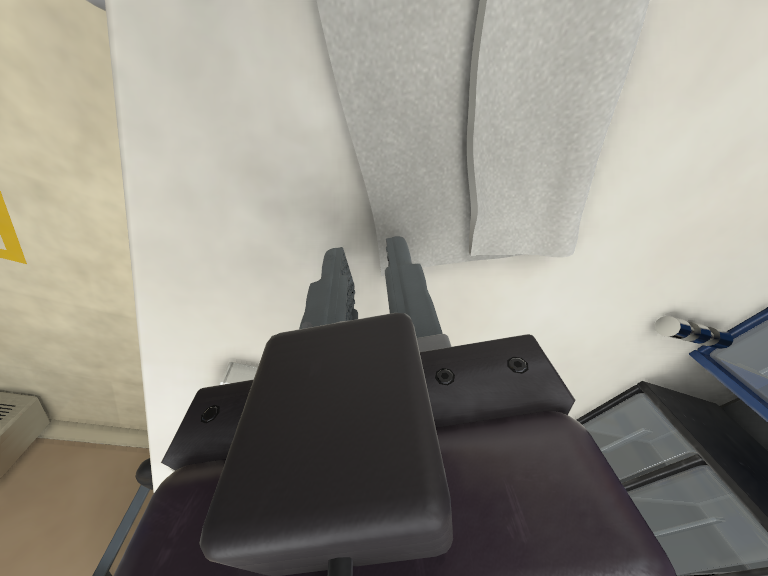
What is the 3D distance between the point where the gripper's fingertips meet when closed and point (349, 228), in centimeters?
3.0

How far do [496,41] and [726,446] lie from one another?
0.430m

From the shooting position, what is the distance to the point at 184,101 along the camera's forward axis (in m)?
0.126

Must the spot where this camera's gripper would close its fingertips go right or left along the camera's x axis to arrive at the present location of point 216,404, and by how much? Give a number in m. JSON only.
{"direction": "left", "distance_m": 0.036}

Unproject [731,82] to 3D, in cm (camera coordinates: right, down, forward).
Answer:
(17.4, -10.3, 13.6)

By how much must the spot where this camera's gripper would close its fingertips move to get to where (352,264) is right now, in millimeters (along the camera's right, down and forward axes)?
(-13, -2, 30)

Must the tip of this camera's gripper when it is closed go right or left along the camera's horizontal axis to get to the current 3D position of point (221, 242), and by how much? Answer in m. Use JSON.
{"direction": "left", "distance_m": 0.093}

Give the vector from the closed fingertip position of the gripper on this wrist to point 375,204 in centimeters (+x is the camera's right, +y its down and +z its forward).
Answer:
(0.4, -3.4, 0.0)

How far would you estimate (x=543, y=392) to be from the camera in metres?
0.060

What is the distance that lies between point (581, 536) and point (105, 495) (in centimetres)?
263.1

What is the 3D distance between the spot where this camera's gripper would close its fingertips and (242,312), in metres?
0.116

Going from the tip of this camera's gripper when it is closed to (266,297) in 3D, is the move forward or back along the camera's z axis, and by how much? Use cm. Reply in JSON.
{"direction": "forward", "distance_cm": 4.3}

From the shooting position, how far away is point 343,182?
0.154 meters

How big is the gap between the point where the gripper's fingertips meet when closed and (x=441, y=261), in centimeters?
5.5

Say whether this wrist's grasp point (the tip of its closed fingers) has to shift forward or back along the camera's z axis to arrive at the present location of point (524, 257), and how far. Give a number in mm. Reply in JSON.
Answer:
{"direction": "forward", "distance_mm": 36}

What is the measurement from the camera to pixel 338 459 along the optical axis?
0.120 feet

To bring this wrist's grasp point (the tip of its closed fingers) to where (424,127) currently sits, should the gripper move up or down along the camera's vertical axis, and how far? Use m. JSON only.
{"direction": "up", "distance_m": 0.066}

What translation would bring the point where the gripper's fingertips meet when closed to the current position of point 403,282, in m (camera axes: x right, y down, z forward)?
(0.017, 0.012, -0.043)

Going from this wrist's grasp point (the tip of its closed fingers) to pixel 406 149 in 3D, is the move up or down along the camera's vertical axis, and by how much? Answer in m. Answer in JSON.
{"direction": "up", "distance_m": 0.058}

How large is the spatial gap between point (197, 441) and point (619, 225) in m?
0.247
